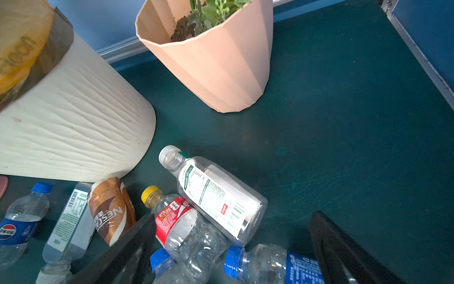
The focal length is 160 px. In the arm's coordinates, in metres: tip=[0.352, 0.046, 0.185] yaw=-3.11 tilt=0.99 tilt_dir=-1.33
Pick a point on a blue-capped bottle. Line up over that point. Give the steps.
Blue-capped bottle: pixel (267, 265)
Where the gripper would land: (256, 220)
Offset right in the picture ≈ 0.008 m
Offset up in the picture ≈ -0.042 m
Picture right, in the arm's axes = (cos(yaw), sin(yaw)) = (cos(-3.11), sin(-3.11)) = (-1.000, -0.032)
Picture up, in the arm's axes = (-sin(yaw), cos(yaw)) = (0.032, -1.000)
Move = offset right * picture right + offset up * picture up = 0.008 * (-1.000, -0.032) + (-0.042) * (0.032, -1.000) = (-0.009, 0.042) m
Target = tip + move = (0.352, 0.046) + (-0.009, 0.042) = (0.343, 0.088) m
Distance to move = sqrt((-0.009)^2 + 0.042^2) = 0.043 m
Lined up to begin with (within 0.02 m)? 0.043 >= 0.02, so no
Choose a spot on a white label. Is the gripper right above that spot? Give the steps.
White label: pixel (62, 233)
Where the gripper would land: (256, 220)
Offset right in the picture ≈ -0.359 m
Offset up in the picture ≈ -0.018 m
Picture right, in the arm's axes = (cos(yaw), sin(yaw)) = (cos(-3.11), sin(-3.11)) = (-1.000, -0.032)
Picture up, in the arm's axes = (-sin(yaw), cos(yaw)) = (0.032, -1.000)
Move = offset right * picture right + offset up * picture up = -0.359 * (-1.000, -0.032) + (-0.018) * (0.032, -1.000) = (0.358, 0.029) m
Target = tip + move = (0.352, 0.046) + (0.358, 0.029) = (0.710, 0.075) m
Distance to move = sqrt(0.358^2 + 0.029^2) = 0.359 m
Lined up (within 0.02 m)? 0.359 >= 0.02, so no
